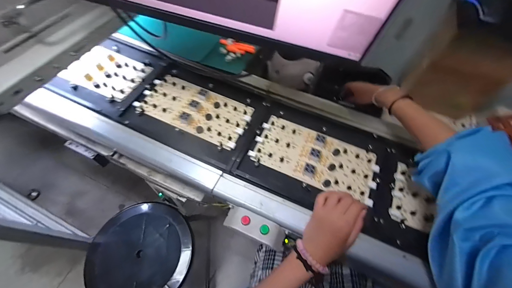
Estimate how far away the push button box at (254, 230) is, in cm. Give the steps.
Endpoints: (227, 213), (283, 240)
Physical size ~ 11.9 cm
Size in the image = sqrt((283 - 227)**2 + (240 - 213)**2) = 62 px
Focal length ~ 220 px
Distance from the camera = focal length * physical size / size in the image = 220 * 11.9 / 62 = 42.2 cm
